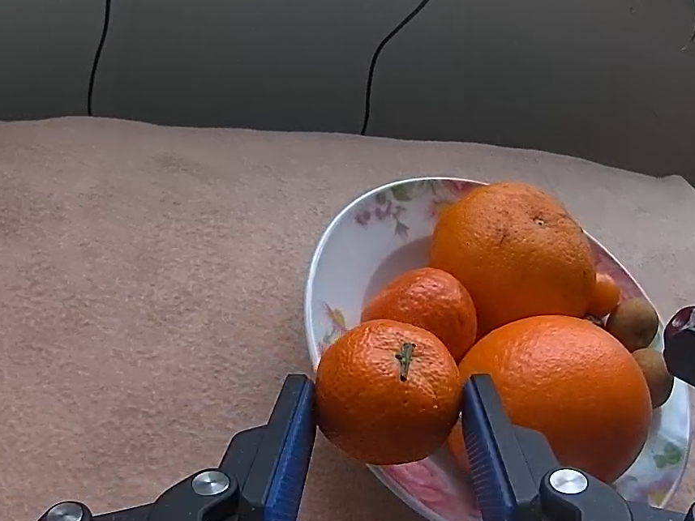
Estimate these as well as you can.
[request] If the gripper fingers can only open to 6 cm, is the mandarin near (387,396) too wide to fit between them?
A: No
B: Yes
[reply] A
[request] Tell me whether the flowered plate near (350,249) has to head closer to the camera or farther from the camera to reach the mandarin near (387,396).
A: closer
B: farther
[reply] A
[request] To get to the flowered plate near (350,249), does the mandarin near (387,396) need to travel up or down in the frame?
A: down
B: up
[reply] B
